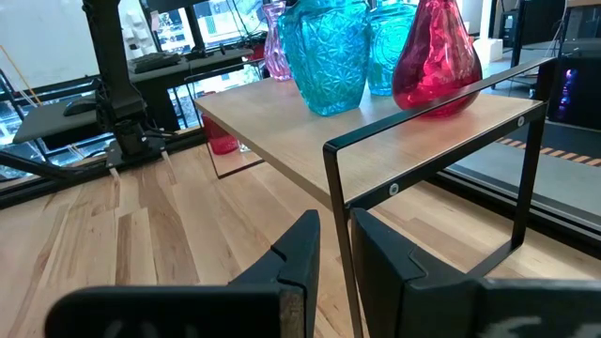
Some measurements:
Operator: left or right of the jaws: the red vase at x=439, y=67
Robot: Right
Operator: How far in front of the tool tip does the large teal-blue vase at x=324, y=24 sit along the gripper's pointing direction, ignoring sideways offset?
Robot: 18.6 cm
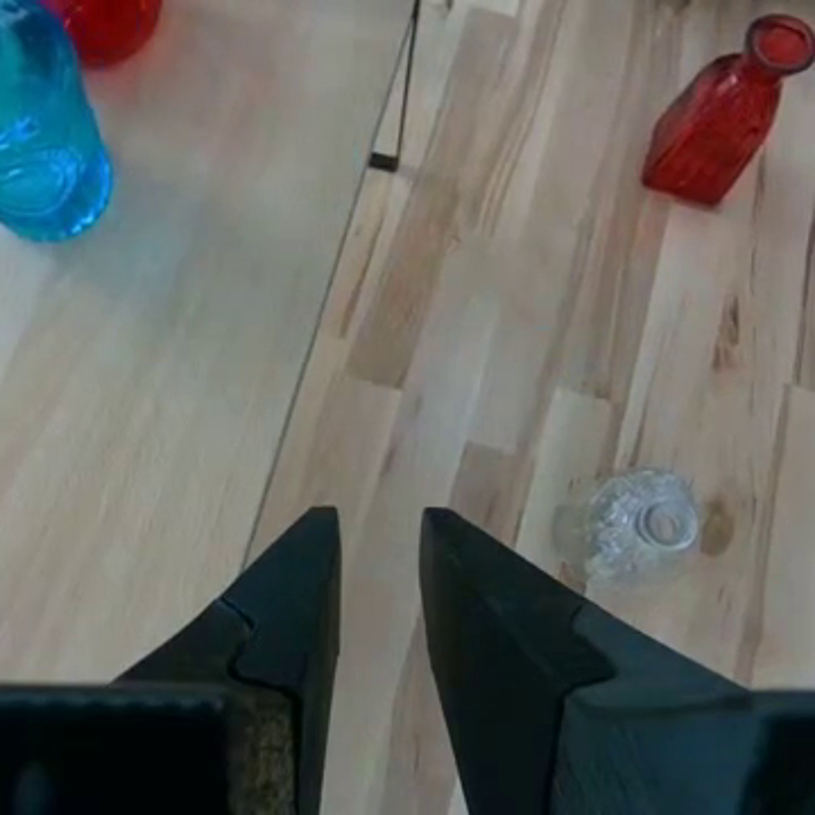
Operator: left or right of the jaws: the red vase at x=711, y=127
Robot: Right
Operator: How far in front of the tool tip does the red vase at x=711, y=127 sit along the gripper's pointing direction, ignoring sideways offset?
Robot: 36.3 cm
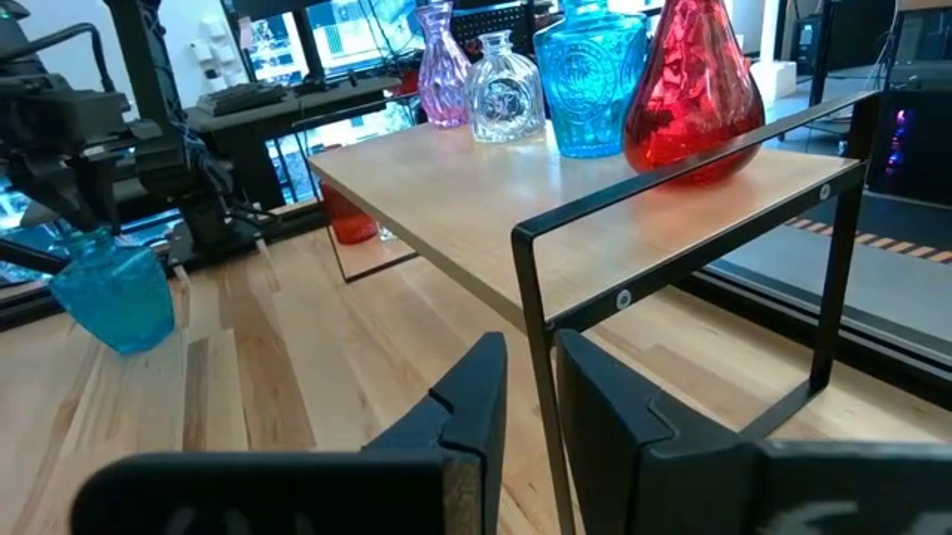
Operator: left or right of the jaws: the pink vase at x=444, y=67
Robot: Left
Operator: How far in front of the tool tip does the pink vase at x=444, y=67 sit along the gripper's pointing direction, ignoring sideways offset?
Robot: 40.9 cm
